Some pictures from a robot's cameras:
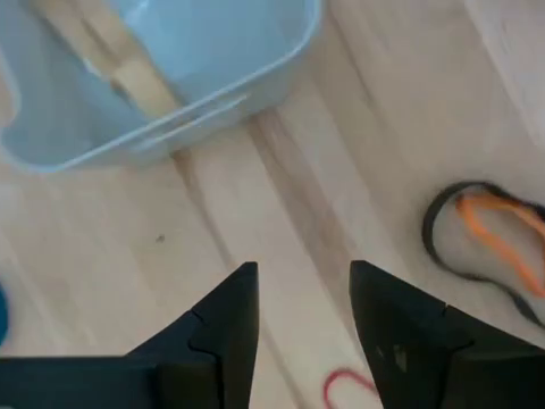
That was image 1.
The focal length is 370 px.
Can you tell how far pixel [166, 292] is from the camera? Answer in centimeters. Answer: 21.5
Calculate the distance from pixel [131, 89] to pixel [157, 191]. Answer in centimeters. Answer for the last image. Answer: 6.0
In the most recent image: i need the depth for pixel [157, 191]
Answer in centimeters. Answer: 21.5
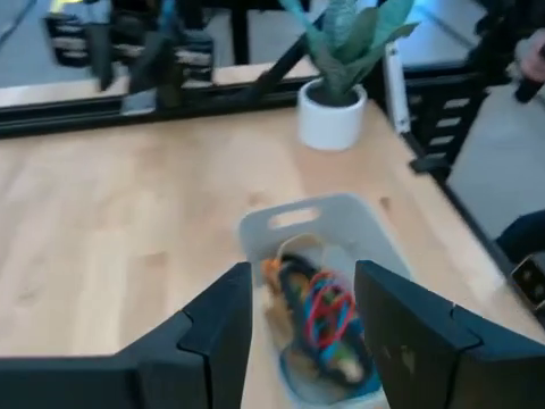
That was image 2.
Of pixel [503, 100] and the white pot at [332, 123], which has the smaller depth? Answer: white pot at [332, 123]
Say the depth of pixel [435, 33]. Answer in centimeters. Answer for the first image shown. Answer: 20.3
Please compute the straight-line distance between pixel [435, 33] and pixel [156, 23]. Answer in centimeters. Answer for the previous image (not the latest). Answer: 15.7
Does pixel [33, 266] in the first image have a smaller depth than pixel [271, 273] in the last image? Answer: yep
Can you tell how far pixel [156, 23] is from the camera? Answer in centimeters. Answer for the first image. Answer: 21.1
